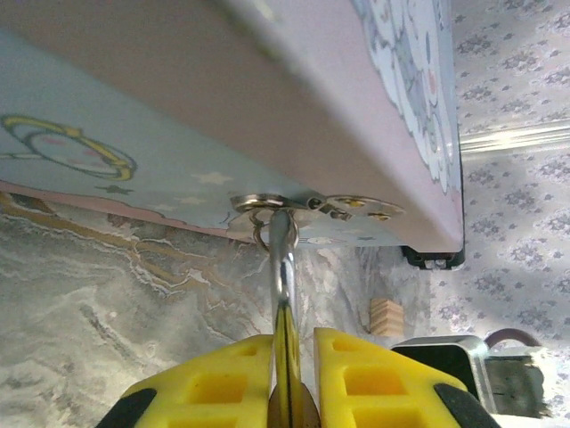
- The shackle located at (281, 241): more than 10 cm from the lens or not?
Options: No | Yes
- No
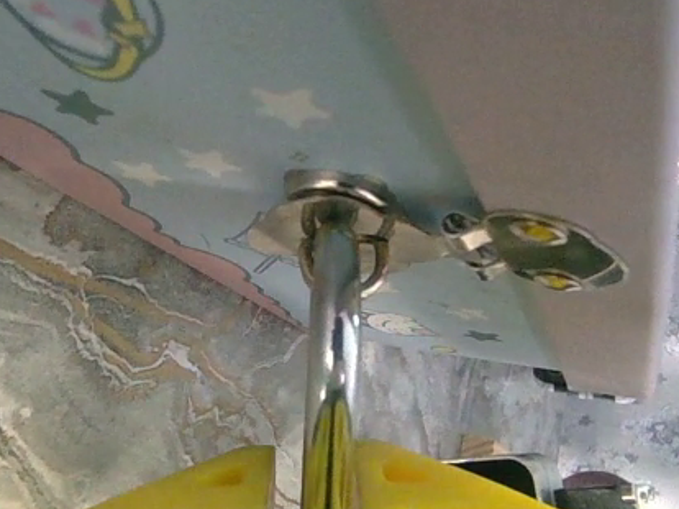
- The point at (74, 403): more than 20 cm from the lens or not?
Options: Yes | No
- No
